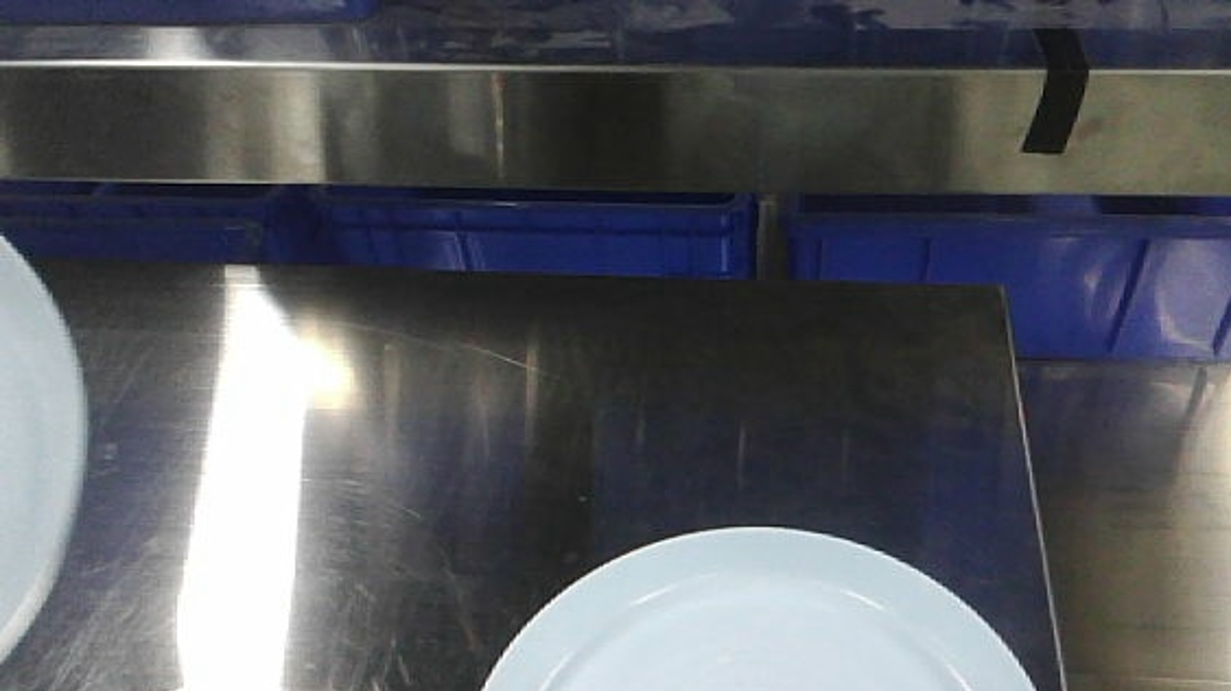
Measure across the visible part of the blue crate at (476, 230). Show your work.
Actual size ≈ 38.1 cm
Endpoints: (321, 228), (750, 236)
Size in the image = √((750 - 321)² + (236 - 228)²) = 429 px
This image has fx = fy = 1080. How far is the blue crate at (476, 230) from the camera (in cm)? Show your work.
Depth = focal length · actual size / size in the image = 1080 · 38.1 / 429 = 95.9 cm
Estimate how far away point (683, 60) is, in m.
0.46
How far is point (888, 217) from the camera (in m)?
0.95
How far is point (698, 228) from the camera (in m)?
0.95
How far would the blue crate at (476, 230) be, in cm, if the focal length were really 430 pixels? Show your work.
Depth = focal length · actual size / size in the image = 430 · 38.1 / 429 = 38.2 cm
